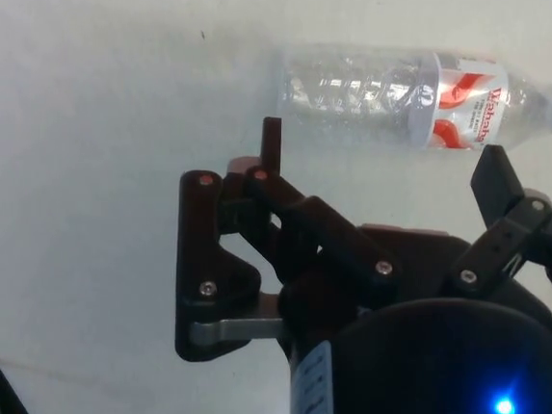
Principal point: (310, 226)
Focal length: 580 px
(1) Suppose the camera sits at the origin with axes x right, y down, z forward. Where, in m, is the red-and-white label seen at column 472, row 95?
Solution: (0.110, -0.089, 0.399)
(2) What is the 3D position of the bottle relative to the camera, given as x, y, z in m with axes x right, y down, z forward?
Solution: (0.078, -0.087, 0.399)
